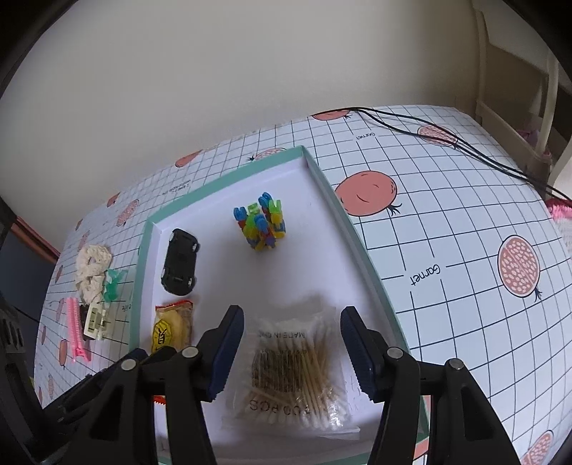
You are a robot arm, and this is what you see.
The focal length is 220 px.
Query: Tell me which of the point at (191, 115) and the point at (452, 348) sits nearer to the lens.
Result: the point at (452, 348)
Query: distance camera the point at (181, 195)
Result: 31.8 cm
Query: Seen from the camera, which is farther off, the point at (142, 249) or the point at (236, 311)?
Result: the point at (142, 249)
Query: Using depth, how far is the point at (249, 207) from the point at (181, 195)?
Result: 20.2 cm
Query: Please compute the straight-line distance between the point at (142, 249) and the point at (394, 322).
Result: 27.5 cm
Query: State how much farther from the camera the point at (249, 207) is than the point at (394, 322).
Result: 6.5 cm
Query: Measure how far the point at (191, 115) and the point at (236, 311) are from each other.
Result: 43.9 cm
